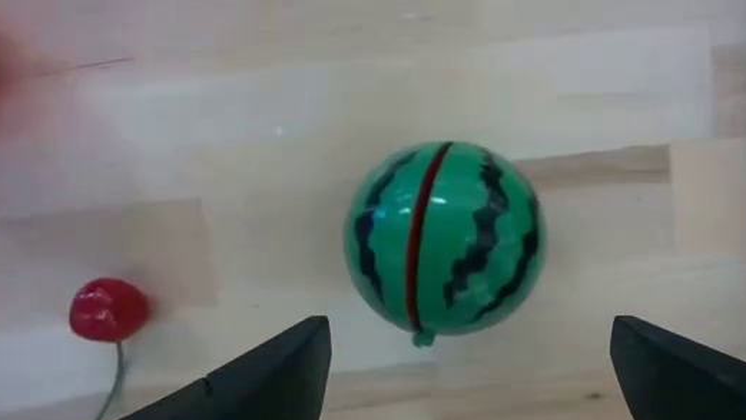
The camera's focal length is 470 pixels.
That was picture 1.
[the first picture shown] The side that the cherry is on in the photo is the left.
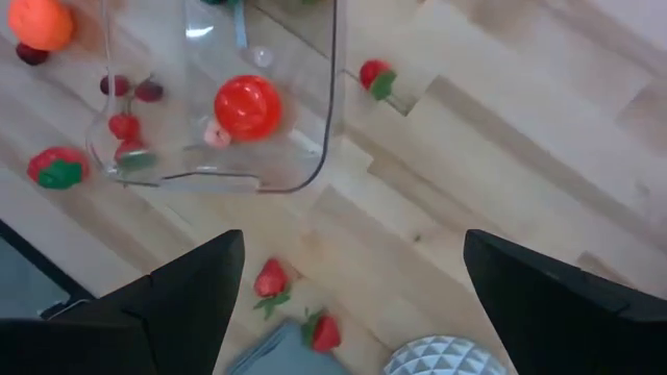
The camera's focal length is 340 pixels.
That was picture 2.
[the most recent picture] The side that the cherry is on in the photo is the left.
